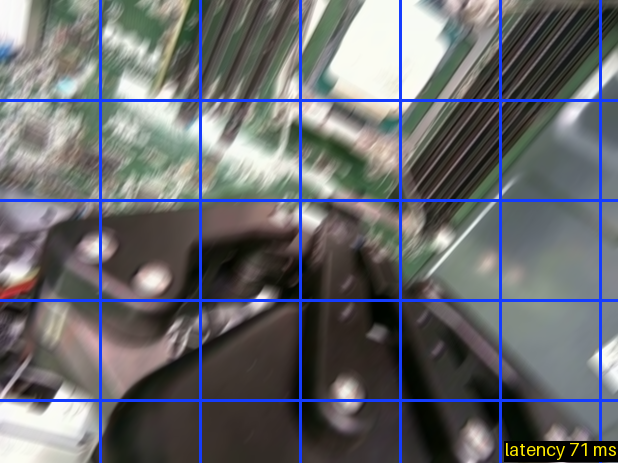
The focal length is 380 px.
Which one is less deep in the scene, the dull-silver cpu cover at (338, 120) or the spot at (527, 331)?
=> The spot at (527, 331).
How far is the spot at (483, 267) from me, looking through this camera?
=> Around 195 millimeters.
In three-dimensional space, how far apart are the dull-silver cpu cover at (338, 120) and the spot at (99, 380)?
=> Around 150 millimeters.
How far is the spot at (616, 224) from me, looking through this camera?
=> Around 142 millimeters.
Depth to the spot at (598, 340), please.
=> Around 132 millimeters.
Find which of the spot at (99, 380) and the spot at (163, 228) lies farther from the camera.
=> The spot at (163, 228).
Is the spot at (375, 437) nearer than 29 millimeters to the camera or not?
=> No.
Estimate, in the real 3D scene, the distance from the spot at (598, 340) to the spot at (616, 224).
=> Around 44 millimeters.
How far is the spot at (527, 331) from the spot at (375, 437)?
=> Around 121 millimeters.
